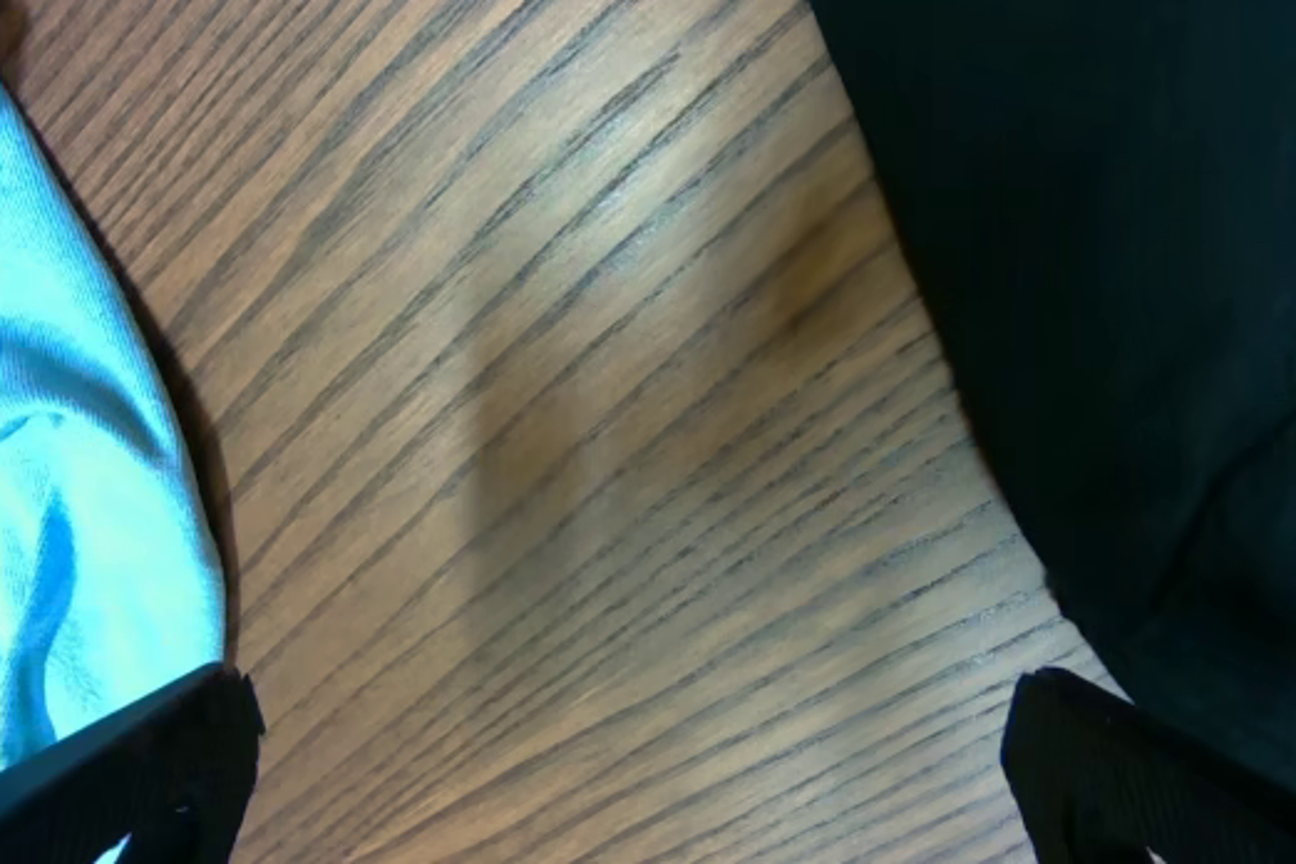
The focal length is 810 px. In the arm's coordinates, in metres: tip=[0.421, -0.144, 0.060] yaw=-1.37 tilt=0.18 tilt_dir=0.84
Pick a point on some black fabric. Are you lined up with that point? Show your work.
Black fabric: at (1148, 130)
Going straight down, the gripper lands at: (668, 497)
Gap right in the picture: about 0.076 m
Gap up in the picture: about 0.068 m
Picture right, in the arm's axes = (cos(yaw), sin(yaw)) = (cos(-1.37), sin(-1.37)) = (0.199, -0.980)
Picture up, in the arm's axes = (-sin(yaw), cos(yaw)) = (0.980, 0.199)
Move = gap right * picture right + gap up * picture up = 0.076 * (0.199, -0.980) + 0.068 * (0.980, 0.199) = (0.082, -0.061) m
Target = tip + move = (0.421, -0.144) + (0.082, -0.061) = (0.503, -0.205) m
Length of the move = sqrt(0.082^2 + (-0.061)^2) = 0.102 m
Lined up (within 0.02 m)? 0.102 >= 0.02, so no
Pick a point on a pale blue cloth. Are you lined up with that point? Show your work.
Pale blue cloth: at (33, 587)
Going straight down, the gripper lands at: (668, 497)
Gap right in the picture: about -0.145 m
Gap up in the picture: about -0.030 m
Picture right, in the arm's axes = (cos(yaw), sin(yaw)) = (cos(-1.37), sin(-1.37)) = (0.199, -0.980)
Picture up, in the arm's axes = (-sin(yaw), cos(yaw)) = (0.980, 0.199)
Move = gap right * picture right + gap up * picture up = -0.145 * (0.199, -0.980) + (-0.030) * (0.980, 0.199) = (-0.058, 0.136) m
Target = tip + move = (0.421, -0.144) + (-0.058, 0.136) = (0.363, -0.008) m
Length of the move = sqrt((-0.058)^2 + 0.136^2) = 0.148 m
Lined up (within 0.02 m)? 0.148 >= 0.02, so no
